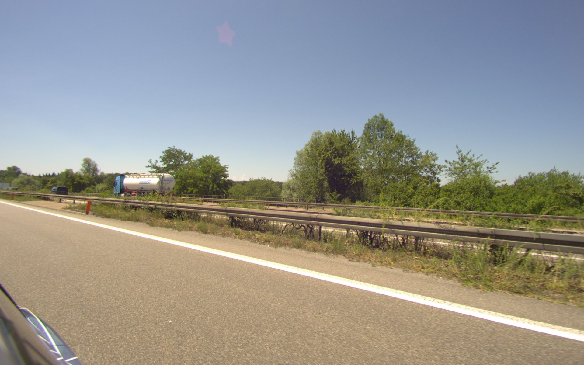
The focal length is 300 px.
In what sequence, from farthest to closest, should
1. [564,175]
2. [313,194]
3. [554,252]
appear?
[313,194] → [564,175] → [554,252]

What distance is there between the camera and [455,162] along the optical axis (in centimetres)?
3284

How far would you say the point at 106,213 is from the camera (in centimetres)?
1526

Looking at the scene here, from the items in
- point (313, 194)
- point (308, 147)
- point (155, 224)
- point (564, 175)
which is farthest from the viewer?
point (308, 147)

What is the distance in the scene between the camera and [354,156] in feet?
112

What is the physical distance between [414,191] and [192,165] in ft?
131

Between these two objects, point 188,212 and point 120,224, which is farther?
point 188,212

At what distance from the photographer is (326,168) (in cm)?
3451

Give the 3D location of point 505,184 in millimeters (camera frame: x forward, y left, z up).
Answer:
(30126, -21685, -296)

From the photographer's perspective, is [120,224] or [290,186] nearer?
[120,224]

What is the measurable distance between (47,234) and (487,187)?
3033 centimetres

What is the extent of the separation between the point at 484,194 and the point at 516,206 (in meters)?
3.90

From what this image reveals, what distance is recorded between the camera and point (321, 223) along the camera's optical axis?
26.3 ft

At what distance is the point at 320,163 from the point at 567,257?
3704cm

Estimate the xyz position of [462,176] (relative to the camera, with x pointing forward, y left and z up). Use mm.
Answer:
(31677, -18269, 480)

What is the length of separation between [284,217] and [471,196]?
2248cm

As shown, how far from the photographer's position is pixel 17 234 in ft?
30.4

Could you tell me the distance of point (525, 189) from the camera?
92.7 feet

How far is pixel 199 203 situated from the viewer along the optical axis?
12732 mm

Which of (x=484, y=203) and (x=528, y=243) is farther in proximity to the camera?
(x=484, y=203)

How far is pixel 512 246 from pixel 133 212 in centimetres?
1390

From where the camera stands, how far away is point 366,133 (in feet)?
117

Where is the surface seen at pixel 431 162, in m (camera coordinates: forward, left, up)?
(35.32, -16.71, 2.13)
